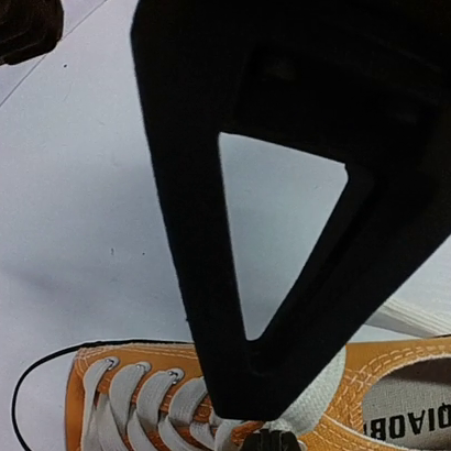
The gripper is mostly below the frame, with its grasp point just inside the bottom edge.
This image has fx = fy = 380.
Relative to my fingers, the shoe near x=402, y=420 is on my right.
To be level with the shoe, the gripper must still advance 1.1in.
